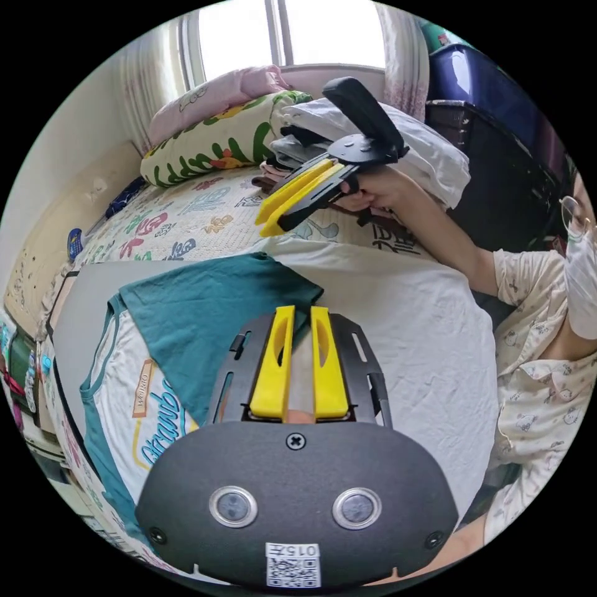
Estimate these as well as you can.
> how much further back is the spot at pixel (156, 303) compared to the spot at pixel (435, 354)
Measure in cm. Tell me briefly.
It's 12.0 cm farther away.
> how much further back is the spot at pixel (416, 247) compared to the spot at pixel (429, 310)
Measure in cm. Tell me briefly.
It's 11.8 cm farther away.
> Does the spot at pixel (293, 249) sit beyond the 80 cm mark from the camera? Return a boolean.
False
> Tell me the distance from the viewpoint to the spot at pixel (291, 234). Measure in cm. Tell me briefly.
Depth: 51.8 cm.
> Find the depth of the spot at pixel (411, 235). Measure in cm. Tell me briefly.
The spot at pixel (411, 235) sits about 50.2 cm away.
